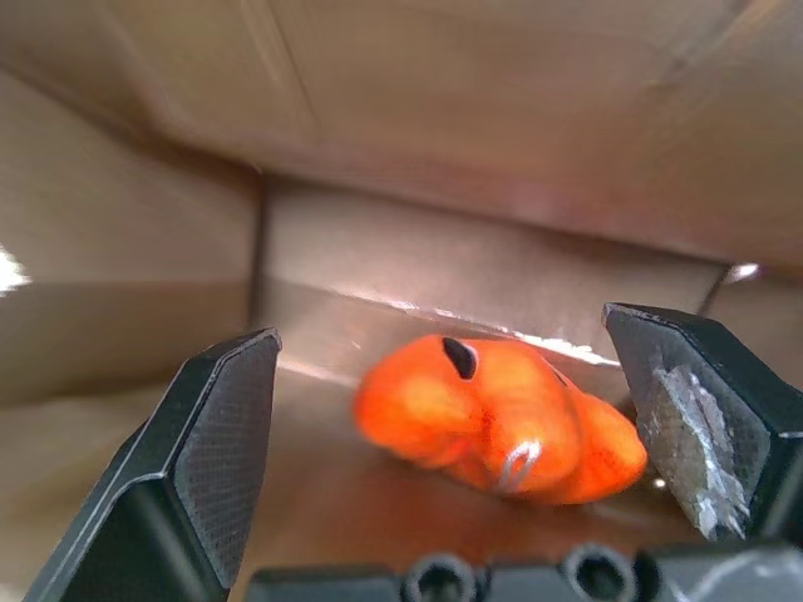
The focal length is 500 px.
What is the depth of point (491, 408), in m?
0.171
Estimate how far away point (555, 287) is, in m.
0.244
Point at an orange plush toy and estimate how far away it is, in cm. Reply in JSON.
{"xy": [478, 410], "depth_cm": 17.1}
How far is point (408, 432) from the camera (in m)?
0.171
